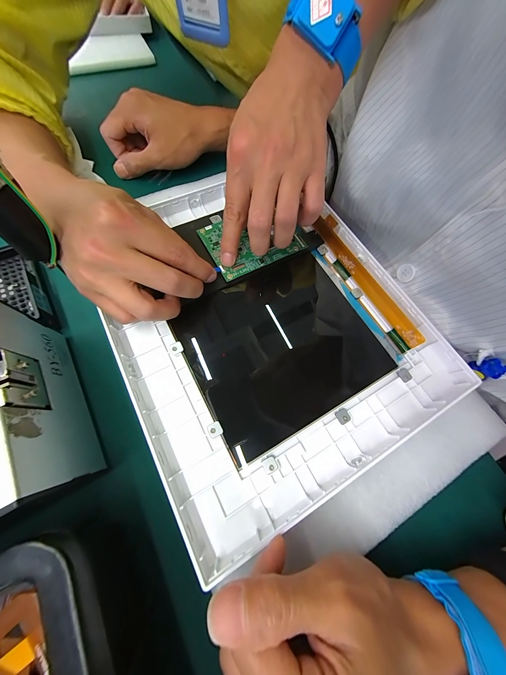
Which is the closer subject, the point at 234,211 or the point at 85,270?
the point at 85,270

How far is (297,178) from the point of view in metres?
0.17

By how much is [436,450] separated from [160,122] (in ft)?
1.35

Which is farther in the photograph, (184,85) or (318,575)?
(184,85)

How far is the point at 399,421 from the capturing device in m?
0.19

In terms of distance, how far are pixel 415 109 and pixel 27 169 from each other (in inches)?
12.37

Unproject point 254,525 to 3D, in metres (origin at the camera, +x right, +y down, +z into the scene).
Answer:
(0.001, 0.132, 0.159)

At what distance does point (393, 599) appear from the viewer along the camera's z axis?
0.12m

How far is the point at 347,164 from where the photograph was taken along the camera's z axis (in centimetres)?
23.0

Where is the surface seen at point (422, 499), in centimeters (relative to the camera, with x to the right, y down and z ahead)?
(12.9, 12.3, 17.3)

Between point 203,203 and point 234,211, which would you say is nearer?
point 234,211

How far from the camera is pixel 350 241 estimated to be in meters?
0.24

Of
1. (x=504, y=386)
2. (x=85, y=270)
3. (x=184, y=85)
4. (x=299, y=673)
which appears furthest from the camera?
(x=184, y=85)

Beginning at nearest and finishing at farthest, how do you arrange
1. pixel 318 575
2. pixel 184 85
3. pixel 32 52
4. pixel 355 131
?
pixel 318 575, pixel 355 131, pixel 32 52, pixel 184 85

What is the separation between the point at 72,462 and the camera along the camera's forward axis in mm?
140

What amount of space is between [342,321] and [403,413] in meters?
0.18

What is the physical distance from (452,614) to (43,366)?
0.28 metres

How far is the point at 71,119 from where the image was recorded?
31.8 cm

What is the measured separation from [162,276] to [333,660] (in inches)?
8.52

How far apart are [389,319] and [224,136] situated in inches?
11.07

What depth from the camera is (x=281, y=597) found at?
0.10 metres

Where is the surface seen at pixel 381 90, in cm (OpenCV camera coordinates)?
(11.1, -21.4, 19.7)

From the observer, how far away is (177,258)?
0.17m
